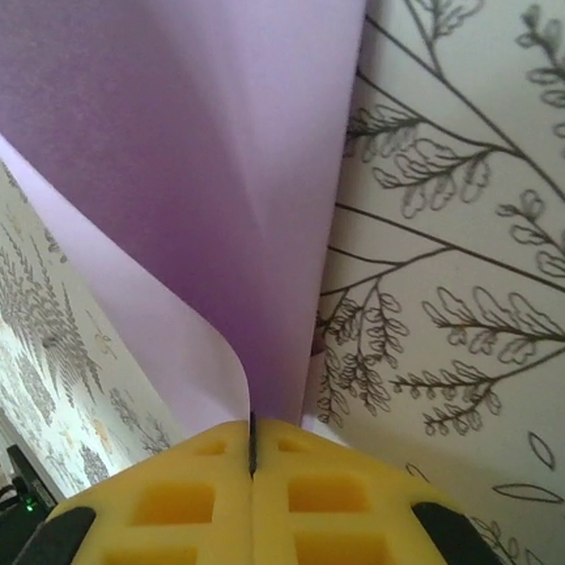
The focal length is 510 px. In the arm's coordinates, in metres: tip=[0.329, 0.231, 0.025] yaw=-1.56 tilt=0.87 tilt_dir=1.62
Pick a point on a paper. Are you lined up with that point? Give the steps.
Paper: at (194, 134)
Going straight down, the gripper lands at: (307, 407)
Gap right in the image ≈ -0.015 m
Gap up in the image ≈ 0.054 m
Image right, in the arm's axes = (cos(yaw), sin(yaw)) = (cos(-1.56), sin(-1.56)) = (0.011, -1.000)
Image up, in the arm's axes = (-sin(yaw), cos(yaw)) = (1.000, 0.011)
Move = gap right * image right + gap up * image up = -0.015 * (0.011, -1.000) + 0.054 * (1.000, 0.011) = (0.054, 0.016) m
Goal = tip + move = (0.329, 0.231) + (0.054, 0.016) = (0.383, 0.247) m
Distance to move = sqrt(0.054^2 + 0.016^2) = 0.056 m
Lined up (within 0.02 m)? 0.056 >= 0.02, so no
